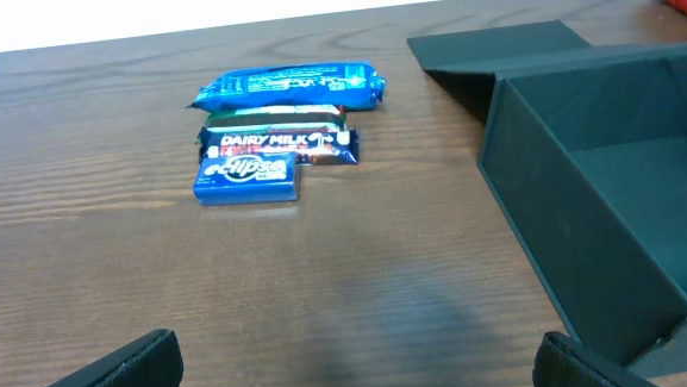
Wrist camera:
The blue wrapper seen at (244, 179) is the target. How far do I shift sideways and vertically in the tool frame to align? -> left by 8.3 cm, down by 3.4 cm
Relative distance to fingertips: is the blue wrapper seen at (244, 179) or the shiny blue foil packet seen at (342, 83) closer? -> blue wrapper
